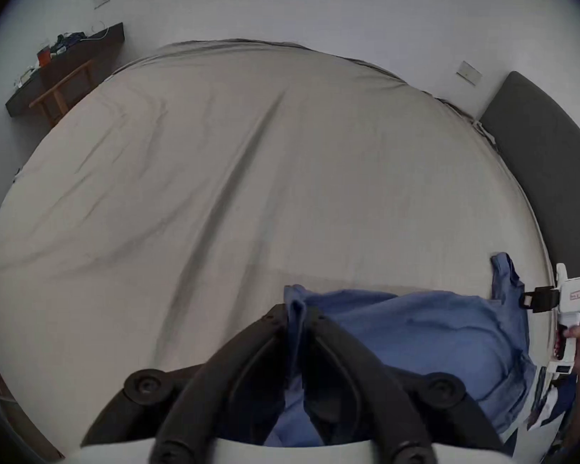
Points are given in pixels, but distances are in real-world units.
Measure point (211, 335) to point (348, 97), straight line.
approx 60.6 centimetres

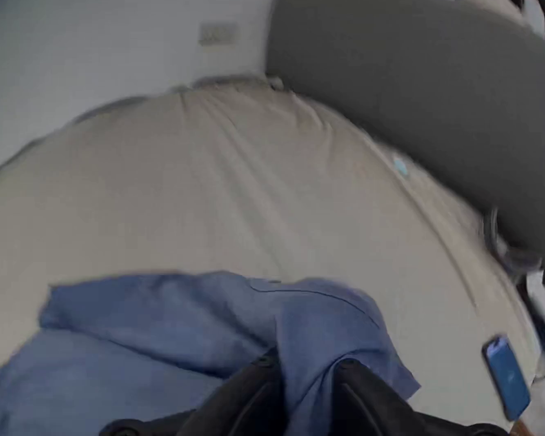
Measure the shirt at (153, 342) to point (427, 327), straight line.
approx 34.7 centimetres

